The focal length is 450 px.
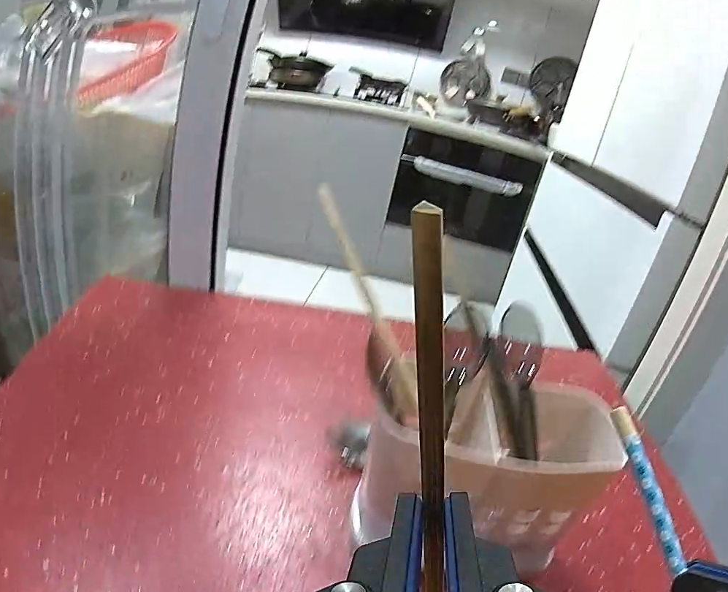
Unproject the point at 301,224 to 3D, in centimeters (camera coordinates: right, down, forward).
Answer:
(-29.5, -34.0, 208.3)

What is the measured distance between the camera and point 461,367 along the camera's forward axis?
27.5 cm

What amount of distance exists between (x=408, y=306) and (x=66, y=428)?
5.463ft

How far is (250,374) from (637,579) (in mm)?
421

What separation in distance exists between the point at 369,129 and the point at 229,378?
1.630 meters

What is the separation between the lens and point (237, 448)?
360 mm

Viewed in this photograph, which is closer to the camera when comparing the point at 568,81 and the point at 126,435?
the point at 126,435

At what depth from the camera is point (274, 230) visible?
2118 mm

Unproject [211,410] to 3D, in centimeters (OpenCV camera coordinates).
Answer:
(-14.5, 10.0, 39.6)

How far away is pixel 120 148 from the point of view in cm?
65.8

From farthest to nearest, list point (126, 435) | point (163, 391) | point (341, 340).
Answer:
point (341, 340)
point (163, 391)
point (126, 435)

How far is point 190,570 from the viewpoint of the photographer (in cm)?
24.8

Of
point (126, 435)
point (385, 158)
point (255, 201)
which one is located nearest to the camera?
point (126, 435)

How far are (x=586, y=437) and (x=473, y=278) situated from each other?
1.831 meters

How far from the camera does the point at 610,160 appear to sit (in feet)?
2.710

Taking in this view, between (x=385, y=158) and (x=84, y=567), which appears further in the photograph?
(x=385, y=158)

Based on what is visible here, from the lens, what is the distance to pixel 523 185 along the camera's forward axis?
1.837m

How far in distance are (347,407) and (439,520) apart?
0.332 m

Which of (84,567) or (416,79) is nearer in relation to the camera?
(84,567)

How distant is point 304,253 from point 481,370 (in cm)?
191.5

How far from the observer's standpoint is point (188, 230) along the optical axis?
0.585m

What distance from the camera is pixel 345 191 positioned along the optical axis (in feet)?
6.518

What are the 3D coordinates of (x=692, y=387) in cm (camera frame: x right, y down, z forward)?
(44.0, 10.5, 48.1)
